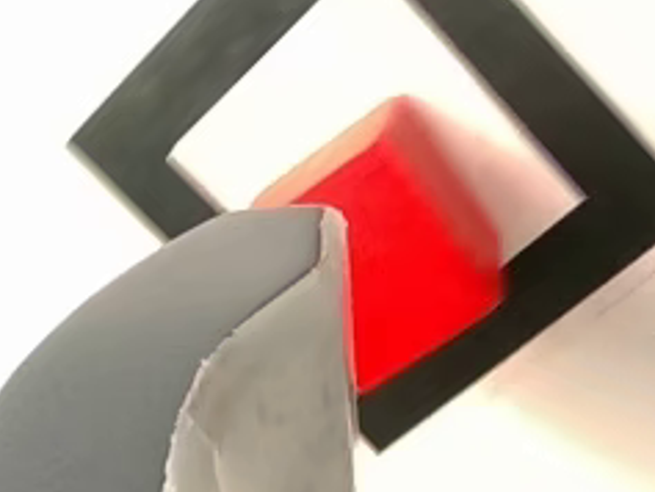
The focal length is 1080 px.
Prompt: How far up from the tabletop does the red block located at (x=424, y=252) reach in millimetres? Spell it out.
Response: forty-four millimetres

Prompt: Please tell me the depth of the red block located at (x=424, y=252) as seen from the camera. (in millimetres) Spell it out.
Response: two hundred one millimetres

